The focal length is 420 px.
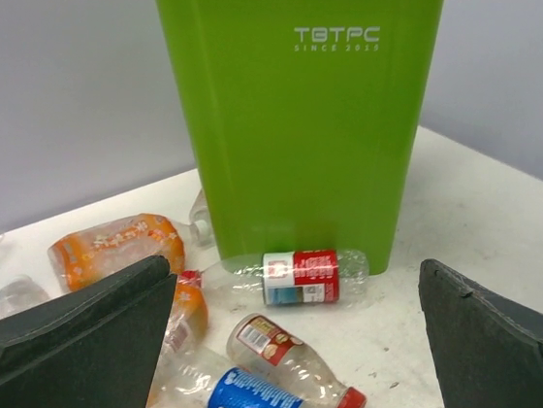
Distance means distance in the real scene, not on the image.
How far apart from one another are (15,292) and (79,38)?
1.165 ft

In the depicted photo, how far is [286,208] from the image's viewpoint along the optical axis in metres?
0.495

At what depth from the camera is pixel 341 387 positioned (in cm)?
39.2

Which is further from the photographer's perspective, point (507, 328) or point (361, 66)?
point (361, 66)

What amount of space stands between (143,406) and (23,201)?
0.662 meters

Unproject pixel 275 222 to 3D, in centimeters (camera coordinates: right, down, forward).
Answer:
(0.6, 2.3, 51.2)

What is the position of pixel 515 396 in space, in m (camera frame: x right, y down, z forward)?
(0.045, 0.036, 0.073)

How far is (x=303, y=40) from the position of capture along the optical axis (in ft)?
1.228

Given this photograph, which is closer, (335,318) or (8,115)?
(335,318)

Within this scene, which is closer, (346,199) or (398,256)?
(346,199)

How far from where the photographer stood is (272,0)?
35.4cm

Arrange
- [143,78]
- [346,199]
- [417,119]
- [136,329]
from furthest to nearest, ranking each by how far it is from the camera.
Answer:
[143,78], [346,199], [417,119], [136,329]

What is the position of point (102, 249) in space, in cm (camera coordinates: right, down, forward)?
(-21.0, 5.7, 54.2)

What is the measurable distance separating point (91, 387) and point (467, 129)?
3.068 ft

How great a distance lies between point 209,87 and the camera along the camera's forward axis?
0.415 metres

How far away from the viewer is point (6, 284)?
0.592 m

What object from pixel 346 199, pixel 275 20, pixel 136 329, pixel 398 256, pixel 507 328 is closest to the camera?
pixel 507 328

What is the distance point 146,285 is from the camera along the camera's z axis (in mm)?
128

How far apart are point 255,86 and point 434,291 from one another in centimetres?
32.2

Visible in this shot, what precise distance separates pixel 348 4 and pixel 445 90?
2.097 feet

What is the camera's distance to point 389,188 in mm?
472

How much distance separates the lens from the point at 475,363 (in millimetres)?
92

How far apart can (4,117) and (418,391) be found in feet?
2.115
